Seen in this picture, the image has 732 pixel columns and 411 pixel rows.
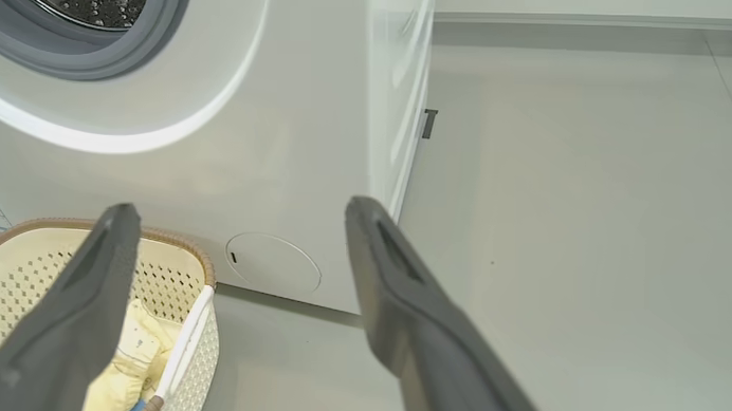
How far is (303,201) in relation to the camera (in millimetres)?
482

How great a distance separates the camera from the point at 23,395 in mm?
62

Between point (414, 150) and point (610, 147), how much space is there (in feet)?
0.93

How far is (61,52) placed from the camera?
1.458 ft

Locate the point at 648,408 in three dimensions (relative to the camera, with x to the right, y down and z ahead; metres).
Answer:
(0.252, 0.183, 0.567)

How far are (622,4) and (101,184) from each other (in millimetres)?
866

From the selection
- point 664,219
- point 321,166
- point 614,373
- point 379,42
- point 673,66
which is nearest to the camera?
point 379,42

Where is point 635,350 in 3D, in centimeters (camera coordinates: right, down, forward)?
(26.0, 14.1, 60.8)

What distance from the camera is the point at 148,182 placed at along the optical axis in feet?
1.69

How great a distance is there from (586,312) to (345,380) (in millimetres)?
268

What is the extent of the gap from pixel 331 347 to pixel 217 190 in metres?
0.22

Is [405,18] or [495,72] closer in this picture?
[405,18]

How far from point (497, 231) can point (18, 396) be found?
688 millimetres

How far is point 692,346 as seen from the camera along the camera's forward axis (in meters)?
0.61

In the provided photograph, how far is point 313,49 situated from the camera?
36.4 centimetres

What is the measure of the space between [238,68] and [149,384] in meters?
0.32

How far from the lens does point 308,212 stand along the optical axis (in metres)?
0.49

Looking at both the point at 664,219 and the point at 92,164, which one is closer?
the point at 92,164

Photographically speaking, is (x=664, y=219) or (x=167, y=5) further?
(x=664, y=219)

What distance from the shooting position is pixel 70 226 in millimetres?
538

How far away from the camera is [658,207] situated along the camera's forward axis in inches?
29.53

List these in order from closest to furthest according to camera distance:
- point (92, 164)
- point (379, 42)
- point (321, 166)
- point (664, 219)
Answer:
point (379, 42) → point (321, 166) → point (92, 164) → point (664, 219)

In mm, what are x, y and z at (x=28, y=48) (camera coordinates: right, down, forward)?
(-323, -151, 443)
